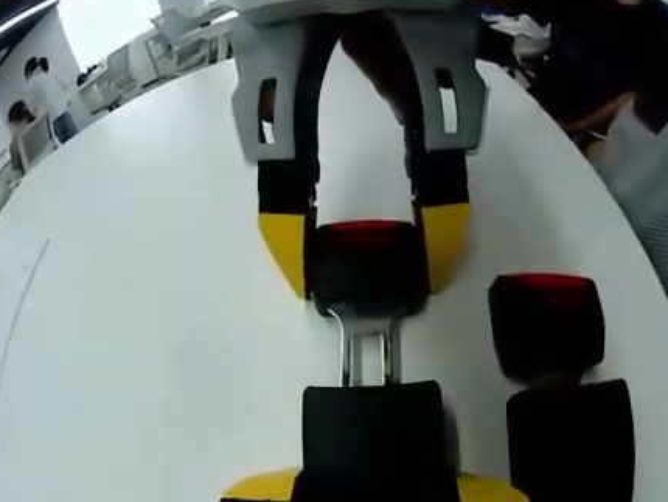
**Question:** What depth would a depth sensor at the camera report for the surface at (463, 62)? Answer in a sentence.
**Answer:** The camera is 10.5 centimetres from the surface at (463, 62).

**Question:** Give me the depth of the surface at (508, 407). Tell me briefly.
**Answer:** 10.2 centimetres or so.

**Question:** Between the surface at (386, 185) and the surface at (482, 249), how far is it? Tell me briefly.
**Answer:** About 7.9 centimetres, straight-line.

